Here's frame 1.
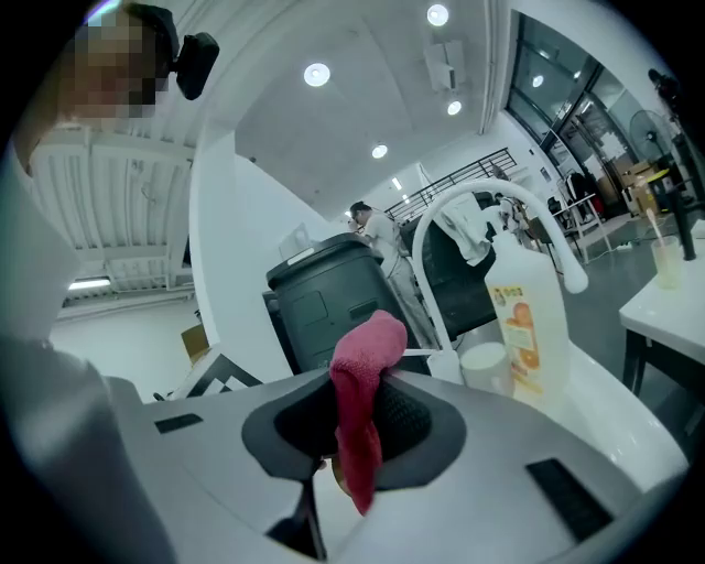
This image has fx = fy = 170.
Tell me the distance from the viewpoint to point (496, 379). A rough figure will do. Roughly 19 centimetres
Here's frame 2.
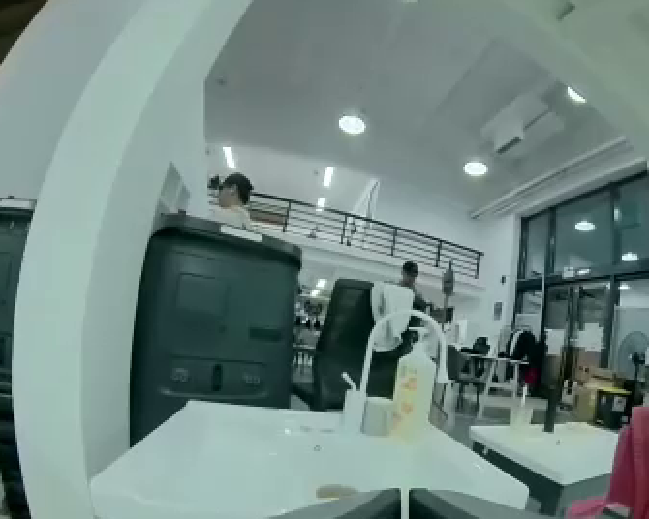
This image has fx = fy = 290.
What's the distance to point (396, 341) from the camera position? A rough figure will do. Roughly 119 centimetres
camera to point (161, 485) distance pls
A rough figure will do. Roughly 34 centimetres
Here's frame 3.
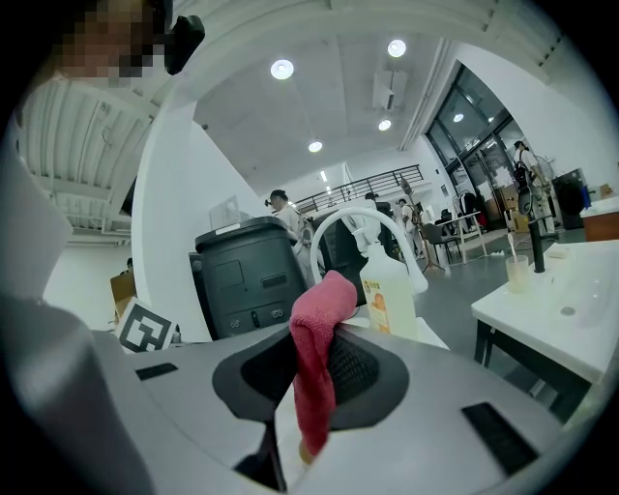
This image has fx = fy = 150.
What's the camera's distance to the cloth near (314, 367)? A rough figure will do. Roughly 8 centimetres
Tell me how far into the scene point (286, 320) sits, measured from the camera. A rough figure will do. Roughly 69 centimetres
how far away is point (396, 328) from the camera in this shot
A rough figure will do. Roughly 25 centimetres
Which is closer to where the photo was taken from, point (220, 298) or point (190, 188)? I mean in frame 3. Point (220, 298)
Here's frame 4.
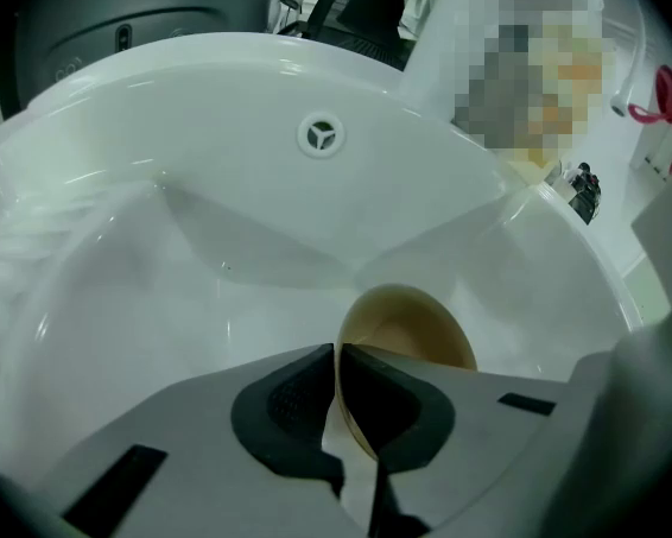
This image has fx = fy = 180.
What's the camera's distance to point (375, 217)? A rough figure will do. Roughly 13 centimetres
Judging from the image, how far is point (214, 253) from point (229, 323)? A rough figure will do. Roughly 6 centimetres
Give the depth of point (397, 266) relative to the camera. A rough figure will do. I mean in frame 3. Roughly 26 centimetres
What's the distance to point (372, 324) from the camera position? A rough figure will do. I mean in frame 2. Roughly 134 centimetres
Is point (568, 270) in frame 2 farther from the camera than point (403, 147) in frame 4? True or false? True
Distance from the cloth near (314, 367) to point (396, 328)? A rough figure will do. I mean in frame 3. Roughly 24 centimetres
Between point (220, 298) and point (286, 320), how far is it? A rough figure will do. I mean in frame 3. Roughly 37 centimetres
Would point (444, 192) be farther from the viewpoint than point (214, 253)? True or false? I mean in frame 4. True
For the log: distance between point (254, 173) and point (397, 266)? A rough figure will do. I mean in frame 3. Roughly 667 centimetres
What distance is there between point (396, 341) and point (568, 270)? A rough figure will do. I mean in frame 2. Roughly 639 centimetres
